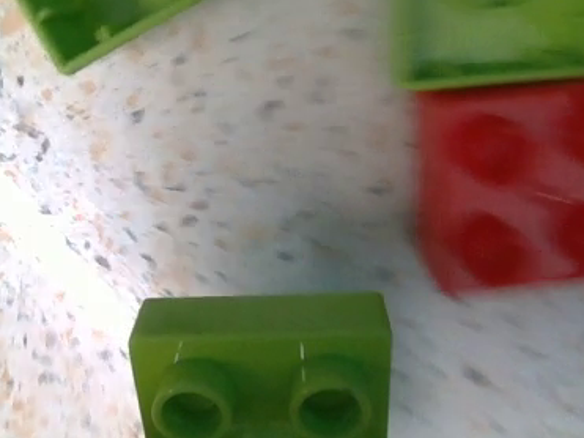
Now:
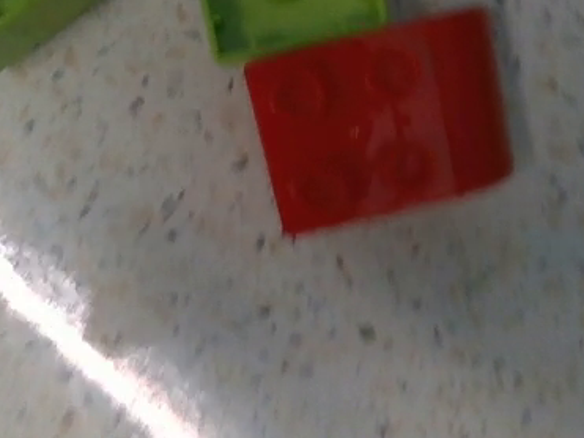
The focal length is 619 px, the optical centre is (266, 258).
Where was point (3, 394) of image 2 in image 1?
[69, 401]
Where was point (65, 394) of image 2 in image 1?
[135, 406]
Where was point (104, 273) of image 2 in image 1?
[201, 289]
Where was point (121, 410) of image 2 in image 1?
hidden
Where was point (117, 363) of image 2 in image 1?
hidden
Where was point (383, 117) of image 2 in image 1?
[582, 181]
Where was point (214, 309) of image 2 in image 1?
hidden
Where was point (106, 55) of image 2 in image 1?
[242, 44]
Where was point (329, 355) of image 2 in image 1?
[431, 394]
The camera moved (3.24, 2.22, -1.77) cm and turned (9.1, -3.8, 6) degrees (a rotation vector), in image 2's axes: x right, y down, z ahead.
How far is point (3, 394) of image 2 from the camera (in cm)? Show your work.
Same point in image 1: (69, 401)
Lens distortion: small
Corrected for the turn = (69, 401) rotated by (-9.1, 3.8, -6) degrees = (126, 524)
Shift in y = 524 - 394 = 130 px
Pixels from centre = 524 - 258 = 266 px
Depth = (focal length * move down - pixels from centre * move ahead) / shift = (619 * 2.22 - 266 * (-1.77)) / 130 = (1374.18 - (-470.82)) / 130 = 1845 / 130 = 14.2 cm
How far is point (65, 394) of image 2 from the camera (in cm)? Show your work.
Same point in image 1: (135, 406)
Lens distortion: small
Corrected for the turn = (135, 406) rotated by (-9.1, 3.8, -6) degrees = (194, 524)
Shift in y = 524 - 394 = 130 px
Pixels from centre = 524 - 258 = 266 px
Depth = (focal length * move down - pixels from centre * move ahead) / shift = (619 * 2.22 - 266 * (-1.77)) / 130 = (1374.18 - (-470.82)) / 130 = 1845 / 130 = 14.2 cm
